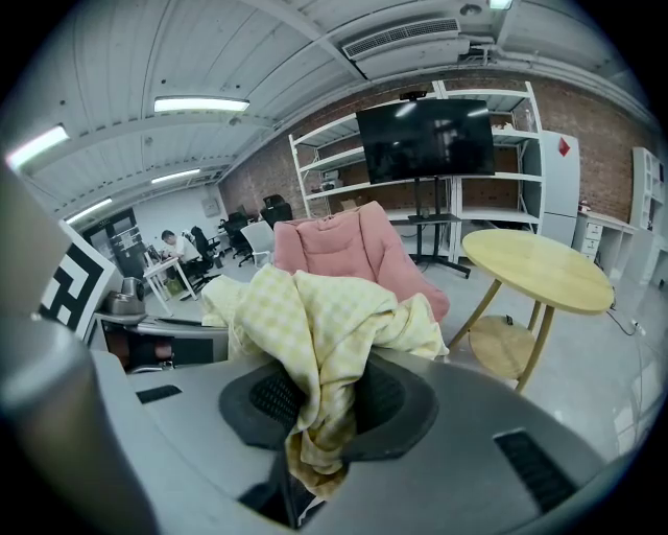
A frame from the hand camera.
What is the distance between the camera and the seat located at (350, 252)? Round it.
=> 0.9 m
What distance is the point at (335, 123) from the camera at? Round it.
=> 1.5 m
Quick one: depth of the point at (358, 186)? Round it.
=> 1.8 m
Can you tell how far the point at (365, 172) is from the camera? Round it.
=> 2.2 m
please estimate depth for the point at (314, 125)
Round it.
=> 2.2 m
